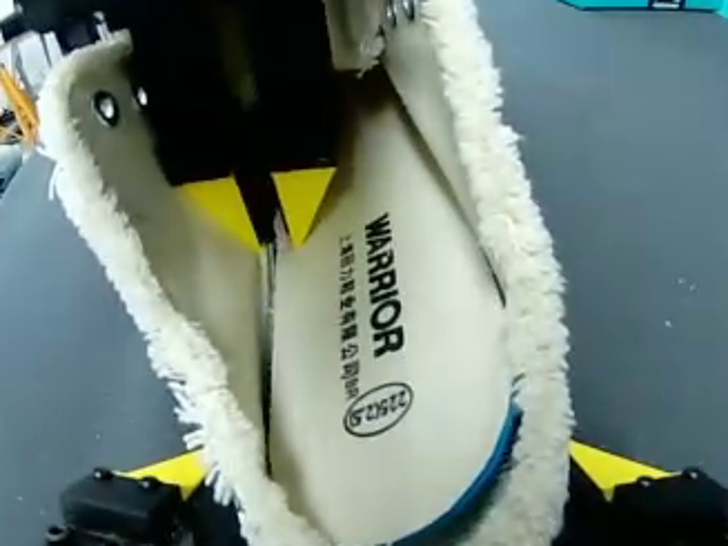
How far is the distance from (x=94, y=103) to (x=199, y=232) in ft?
0.162

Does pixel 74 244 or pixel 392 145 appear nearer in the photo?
pixel 392 145

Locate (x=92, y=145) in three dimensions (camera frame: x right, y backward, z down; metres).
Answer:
(-0.065, -0.095, -0.030)

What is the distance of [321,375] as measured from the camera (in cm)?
11.0

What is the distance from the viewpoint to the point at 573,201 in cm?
17.2

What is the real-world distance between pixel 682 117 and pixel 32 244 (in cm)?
37.1

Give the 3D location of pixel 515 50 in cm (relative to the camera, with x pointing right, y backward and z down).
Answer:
(10.2, -28.3, -15.3)

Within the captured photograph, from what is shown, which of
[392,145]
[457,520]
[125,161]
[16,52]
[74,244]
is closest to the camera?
[457,520]

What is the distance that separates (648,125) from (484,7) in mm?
222

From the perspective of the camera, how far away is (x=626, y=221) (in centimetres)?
16.2

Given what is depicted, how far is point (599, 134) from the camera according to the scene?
0.203 metres

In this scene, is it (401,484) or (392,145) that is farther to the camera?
(392,145)

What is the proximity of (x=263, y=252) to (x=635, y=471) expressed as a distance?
122mm

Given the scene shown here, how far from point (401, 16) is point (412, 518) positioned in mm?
108

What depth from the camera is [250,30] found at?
98 mm

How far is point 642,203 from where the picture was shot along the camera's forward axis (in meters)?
0.167

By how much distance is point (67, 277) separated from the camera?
0.186m

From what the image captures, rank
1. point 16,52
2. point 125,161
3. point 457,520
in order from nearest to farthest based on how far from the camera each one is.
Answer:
point 457,520
point 125,161
point 16,52

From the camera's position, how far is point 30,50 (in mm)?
2376

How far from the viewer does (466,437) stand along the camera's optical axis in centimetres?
8.0

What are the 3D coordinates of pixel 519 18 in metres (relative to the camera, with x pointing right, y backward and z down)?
(0.125, -0.328, -0.209)

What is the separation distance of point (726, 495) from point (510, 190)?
0.224 feet
